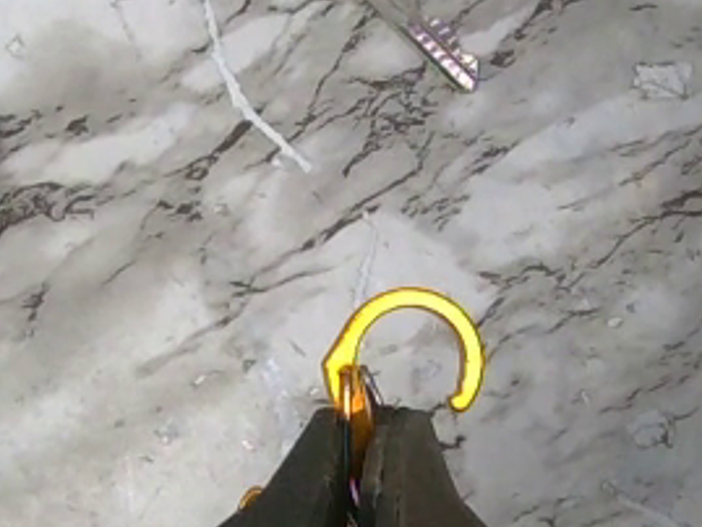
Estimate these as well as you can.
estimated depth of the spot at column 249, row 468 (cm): 19.5
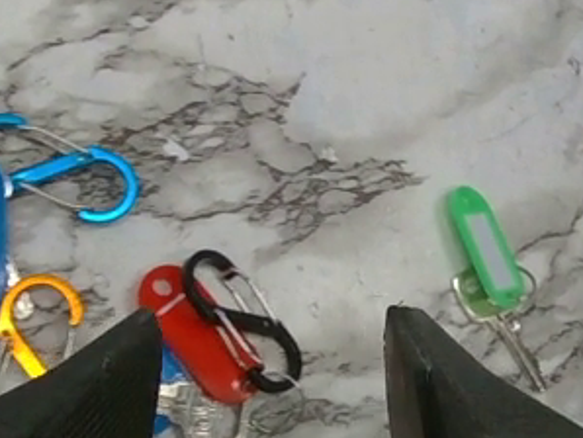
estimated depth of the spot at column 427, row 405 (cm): 9.8
